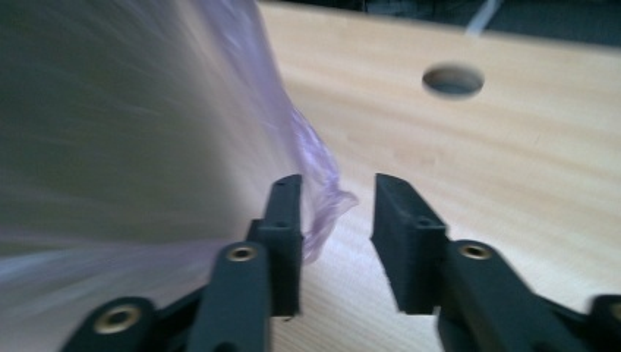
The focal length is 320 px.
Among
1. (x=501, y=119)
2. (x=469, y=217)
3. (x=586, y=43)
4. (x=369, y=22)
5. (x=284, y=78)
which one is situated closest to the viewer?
(x=469, y=217)

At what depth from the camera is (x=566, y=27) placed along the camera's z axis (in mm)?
1417

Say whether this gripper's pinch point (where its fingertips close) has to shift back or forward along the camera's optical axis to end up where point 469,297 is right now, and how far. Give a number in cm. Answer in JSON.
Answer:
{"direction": "back", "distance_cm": 5.5}

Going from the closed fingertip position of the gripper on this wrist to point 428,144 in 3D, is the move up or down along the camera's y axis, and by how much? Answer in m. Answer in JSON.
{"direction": "up", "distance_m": 0.029}

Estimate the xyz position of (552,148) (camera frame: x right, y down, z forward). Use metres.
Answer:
(0.164, -0.018, 0.213)

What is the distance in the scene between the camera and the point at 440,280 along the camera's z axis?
0.239 ft

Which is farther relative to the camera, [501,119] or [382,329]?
[501,119]

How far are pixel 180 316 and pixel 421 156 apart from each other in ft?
0.649

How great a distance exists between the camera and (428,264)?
7.3 centimetres

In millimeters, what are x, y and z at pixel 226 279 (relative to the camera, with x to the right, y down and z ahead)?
(-16, 19, 60)

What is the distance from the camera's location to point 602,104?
9.18 inches

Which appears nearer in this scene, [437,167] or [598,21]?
[437,167]

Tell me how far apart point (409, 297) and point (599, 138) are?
227 millimetres

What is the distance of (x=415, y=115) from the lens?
0.252 meters

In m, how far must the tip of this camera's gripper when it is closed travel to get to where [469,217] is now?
0.117

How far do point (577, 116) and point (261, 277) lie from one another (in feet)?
0.890

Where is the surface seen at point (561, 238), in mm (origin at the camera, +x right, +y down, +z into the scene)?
(139, 34, 174)

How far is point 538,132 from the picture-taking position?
8.83 inches

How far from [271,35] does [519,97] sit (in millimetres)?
260

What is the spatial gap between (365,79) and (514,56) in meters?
0.135

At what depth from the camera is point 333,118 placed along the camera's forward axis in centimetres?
26.2

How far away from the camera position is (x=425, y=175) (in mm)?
213

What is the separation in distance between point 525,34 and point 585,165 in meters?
1.588

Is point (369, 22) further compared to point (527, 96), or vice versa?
point (369, 22)

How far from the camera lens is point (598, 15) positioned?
4.712ft

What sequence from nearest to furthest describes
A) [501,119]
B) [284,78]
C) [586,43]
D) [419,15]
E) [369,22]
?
[501,119] < [284,78] < [369,22] < [586,43] < [419,15]

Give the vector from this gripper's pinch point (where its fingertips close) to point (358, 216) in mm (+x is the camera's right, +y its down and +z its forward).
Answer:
(21, 19, 87)
